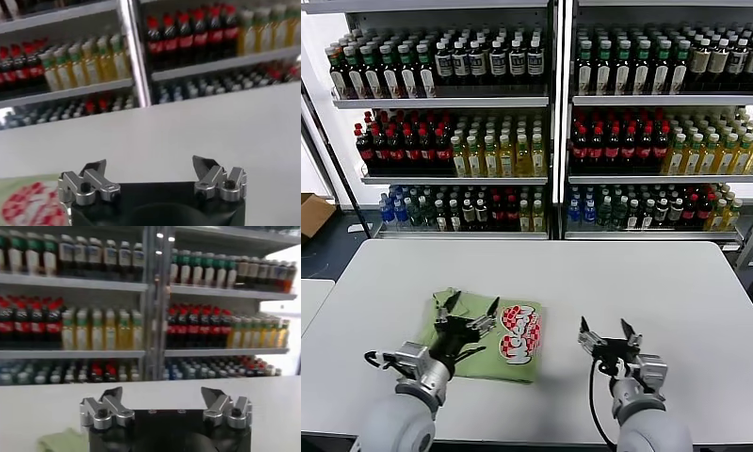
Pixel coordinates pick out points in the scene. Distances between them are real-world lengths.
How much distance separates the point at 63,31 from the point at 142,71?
2.185 feet

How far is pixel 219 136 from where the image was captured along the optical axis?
416 millimetres

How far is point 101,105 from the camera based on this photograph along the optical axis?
3.822ft

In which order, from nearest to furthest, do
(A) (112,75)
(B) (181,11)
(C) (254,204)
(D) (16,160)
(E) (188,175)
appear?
(C) (254,204)
(E) (188,175)
(D) (16,160)
(A) (112,75)
(B) (181,11)

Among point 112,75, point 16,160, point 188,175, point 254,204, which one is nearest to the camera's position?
point 254,204

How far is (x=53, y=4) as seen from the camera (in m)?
0.991

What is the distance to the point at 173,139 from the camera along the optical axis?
431 mm

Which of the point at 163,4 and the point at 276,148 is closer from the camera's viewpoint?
the point at 276,148

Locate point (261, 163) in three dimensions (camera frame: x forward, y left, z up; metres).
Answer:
(0.337, -0.171, -0.078)

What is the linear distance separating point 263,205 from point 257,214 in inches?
0.63

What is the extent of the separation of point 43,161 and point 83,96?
3.198ft

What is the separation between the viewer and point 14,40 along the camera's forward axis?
132.0 centimetres

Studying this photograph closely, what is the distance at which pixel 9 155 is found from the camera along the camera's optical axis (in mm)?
474

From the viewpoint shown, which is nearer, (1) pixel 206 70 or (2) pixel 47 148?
(2) pixel 47 148

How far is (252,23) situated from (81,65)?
32.92 inches

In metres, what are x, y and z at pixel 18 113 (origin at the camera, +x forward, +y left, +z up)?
(1.325, 0.823, -0.002)

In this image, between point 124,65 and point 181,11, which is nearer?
point 124,65

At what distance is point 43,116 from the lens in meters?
1.241

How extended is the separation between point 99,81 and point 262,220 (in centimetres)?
98.0

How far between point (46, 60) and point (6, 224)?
930mm

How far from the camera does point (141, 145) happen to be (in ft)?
1.407

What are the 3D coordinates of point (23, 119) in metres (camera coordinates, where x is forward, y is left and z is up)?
(1.231, 0.733, -0.036)

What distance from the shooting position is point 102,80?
3.655 feet
